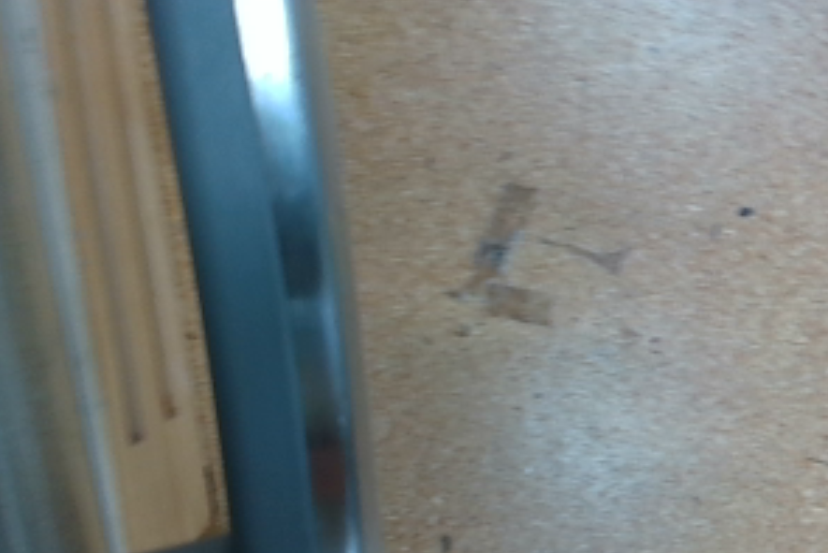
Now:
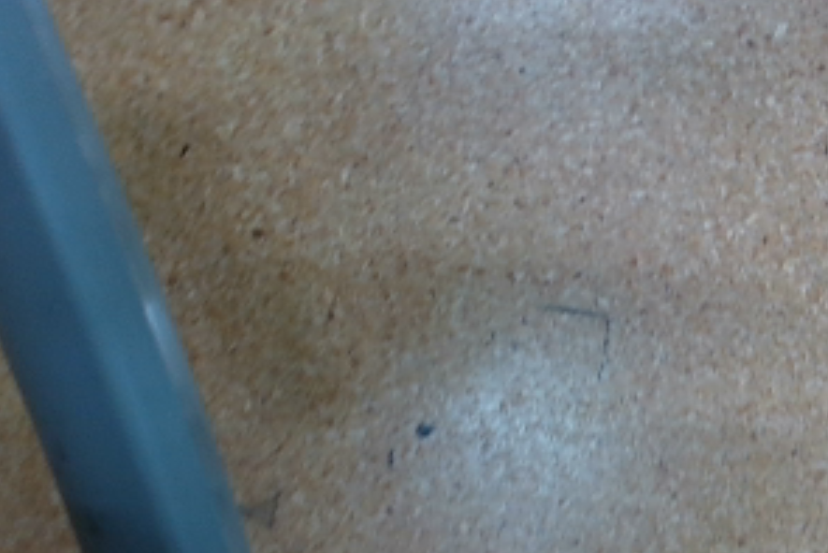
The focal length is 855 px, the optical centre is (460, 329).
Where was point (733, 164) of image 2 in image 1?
out of view
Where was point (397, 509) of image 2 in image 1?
[713, 271]
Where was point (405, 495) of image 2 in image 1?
[722, 261]
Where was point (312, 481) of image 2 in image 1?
[652, 242]
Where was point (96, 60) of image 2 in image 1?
out of view
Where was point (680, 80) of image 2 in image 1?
out of view
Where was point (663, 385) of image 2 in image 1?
out of view
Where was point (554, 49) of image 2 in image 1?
out of view
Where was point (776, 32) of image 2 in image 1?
out of view
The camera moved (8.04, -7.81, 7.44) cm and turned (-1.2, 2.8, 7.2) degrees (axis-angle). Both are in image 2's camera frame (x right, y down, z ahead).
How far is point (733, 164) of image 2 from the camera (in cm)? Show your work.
Match in image 1: out of view, so can't triangulate
Depth ≈ 19.3 cm
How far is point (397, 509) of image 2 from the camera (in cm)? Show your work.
Match in image 1: (713, 271)
Lens distortion: small
Without the rotation = (713, 271) rotated by (1.2, -2.8, -7.2) degrees = (659, 226)
Parallax in y = 226 - 509 = -283 px
Pixels from centre = 226 - 329 = -103 px
Depth = (focal length · move down - pixels from centre · move ahead) / parallax = (855 · (-7.81) - (-103) · 7.44) / (-283) = (-6677.55 - (-766.32)) / (-283) = -5911.23 / (-283) = 20.9 cm
